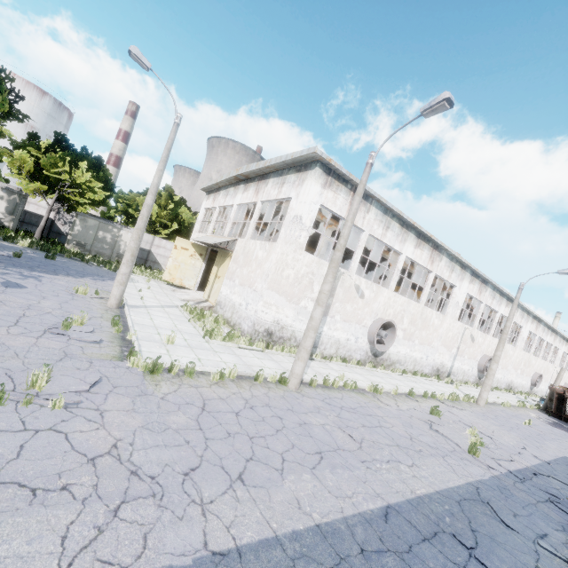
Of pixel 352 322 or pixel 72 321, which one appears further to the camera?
pixel 352 322

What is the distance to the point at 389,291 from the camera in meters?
19.1

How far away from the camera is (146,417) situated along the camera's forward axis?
5.71 metres

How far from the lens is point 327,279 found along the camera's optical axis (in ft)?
33.2

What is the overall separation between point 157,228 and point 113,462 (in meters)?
31.6

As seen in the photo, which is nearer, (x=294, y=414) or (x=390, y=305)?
(x=294, y=414)

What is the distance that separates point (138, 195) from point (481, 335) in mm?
38972

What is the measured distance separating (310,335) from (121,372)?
583 cm

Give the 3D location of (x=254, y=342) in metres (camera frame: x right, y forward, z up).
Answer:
(-1.50, 14.29, -2.92)

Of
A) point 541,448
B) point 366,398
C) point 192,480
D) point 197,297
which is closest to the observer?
point 192,480

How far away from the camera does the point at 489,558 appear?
505 cm

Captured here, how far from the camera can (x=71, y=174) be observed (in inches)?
870

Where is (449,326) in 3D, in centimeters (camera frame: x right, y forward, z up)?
(1415, 2428, -360)

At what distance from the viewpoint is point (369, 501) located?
5512 mm

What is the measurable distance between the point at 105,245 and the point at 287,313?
20956 millimetres

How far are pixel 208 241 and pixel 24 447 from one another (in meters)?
16.7

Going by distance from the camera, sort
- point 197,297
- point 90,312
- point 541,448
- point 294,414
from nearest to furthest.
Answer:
point 294,414 < point 90,312 < point 541,448 < point 197,297

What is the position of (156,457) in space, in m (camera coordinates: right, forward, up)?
(-2.13, 4.75, -2.90)

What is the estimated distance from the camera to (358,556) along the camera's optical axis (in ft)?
13.8

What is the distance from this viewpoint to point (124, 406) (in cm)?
580

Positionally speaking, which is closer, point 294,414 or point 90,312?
point 294,414

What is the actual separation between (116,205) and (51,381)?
3714cm

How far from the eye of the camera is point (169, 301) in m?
18.2
